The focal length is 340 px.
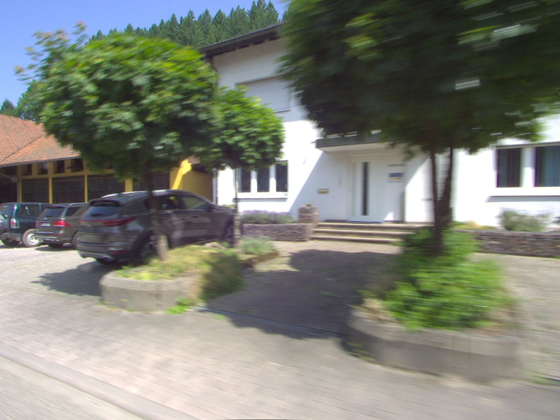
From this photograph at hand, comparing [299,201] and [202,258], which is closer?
[202,258]

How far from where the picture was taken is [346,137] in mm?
4188

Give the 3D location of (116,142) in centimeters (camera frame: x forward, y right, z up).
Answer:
(426, -208, 82)

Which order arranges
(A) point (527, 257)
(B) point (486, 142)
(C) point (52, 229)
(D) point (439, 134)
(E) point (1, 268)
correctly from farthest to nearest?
(C) point (52, 229) > (E) point (1, 268) > (A) point (527, 257) > (B) point (486, 142) > (D) point (439, 134)

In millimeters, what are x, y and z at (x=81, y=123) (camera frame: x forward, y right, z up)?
(4408, -2630, 1106)

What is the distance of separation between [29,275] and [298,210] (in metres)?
7.08

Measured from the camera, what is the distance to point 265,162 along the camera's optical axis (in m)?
7.87

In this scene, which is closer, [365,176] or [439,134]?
[439,134]

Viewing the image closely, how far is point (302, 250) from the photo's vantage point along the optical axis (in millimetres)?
8749

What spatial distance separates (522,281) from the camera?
582 cm

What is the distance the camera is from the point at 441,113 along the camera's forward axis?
9.14 ft

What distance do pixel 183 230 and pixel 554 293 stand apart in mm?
6796

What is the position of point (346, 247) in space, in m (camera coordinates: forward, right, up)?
(8.94, 1.70, -0.94)

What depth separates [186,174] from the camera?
682 inches

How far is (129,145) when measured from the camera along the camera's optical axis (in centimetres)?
439

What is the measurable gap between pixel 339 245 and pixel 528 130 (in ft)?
16.4

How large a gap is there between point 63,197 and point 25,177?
16.2 ft

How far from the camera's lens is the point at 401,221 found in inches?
411

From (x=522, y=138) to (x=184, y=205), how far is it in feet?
21.5

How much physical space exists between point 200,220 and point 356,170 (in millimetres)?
5336

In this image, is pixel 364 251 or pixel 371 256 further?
pixel 364 251

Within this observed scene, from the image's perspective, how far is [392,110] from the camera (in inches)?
112

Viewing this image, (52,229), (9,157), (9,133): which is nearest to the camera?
(52,229)
